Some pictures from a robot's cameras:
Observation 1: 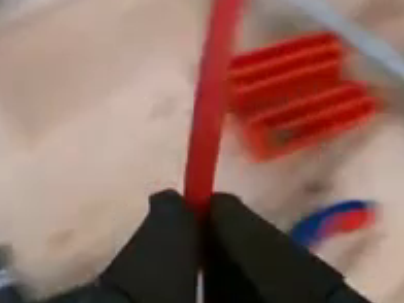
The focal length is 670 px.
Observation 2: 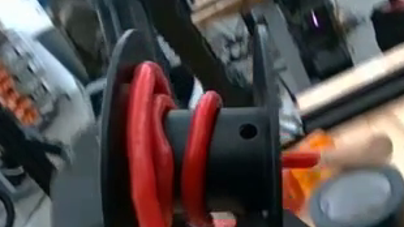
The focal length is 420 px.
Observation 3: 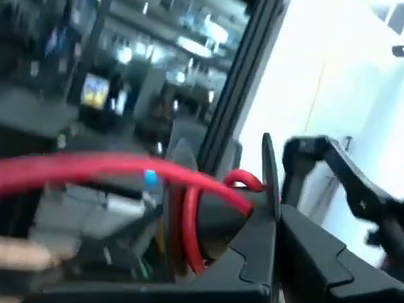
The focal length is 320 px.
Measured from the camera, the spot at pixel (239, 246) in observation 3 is 7.1cm away.
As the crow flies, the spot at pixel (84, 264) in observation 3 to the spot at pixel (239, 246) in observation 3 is 65.7cm.
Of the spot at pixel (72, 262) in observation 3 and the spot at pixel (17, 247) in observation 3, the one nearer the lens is the spot at pixel (72, 262) in observation 3.
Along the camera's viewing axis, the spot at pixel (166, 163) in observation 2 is 10.7cm out.
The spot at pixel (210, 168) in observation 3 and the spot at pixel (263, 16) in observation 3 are 29.0cm apart.
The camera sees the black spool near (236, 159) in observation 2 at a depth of 10.8cm.
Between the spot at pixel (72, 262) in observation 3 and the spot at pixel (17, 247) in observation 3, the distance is 17.1cm.
